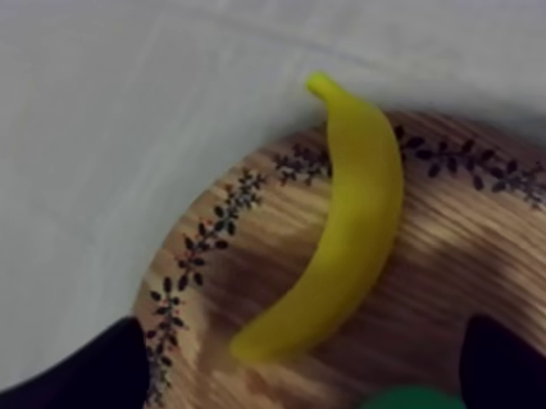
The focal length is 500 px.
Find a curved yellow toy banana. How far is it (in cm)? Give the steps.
Location: (303, 318)
Edge pixels: (294, 354), (367, 103)
Apparent size = sqrt((367 - 294)^2 + (354 - 103)^2) = 261 px
Actual size ≈ 12.5 cm
Depth = focal length * actual size / apparent size = 500 * 12.5 / 261 = 23.9 cm
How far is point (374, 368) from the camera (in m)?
0.248
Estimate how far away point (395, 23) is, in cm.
25.8
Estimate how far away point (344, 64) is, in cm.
26.3
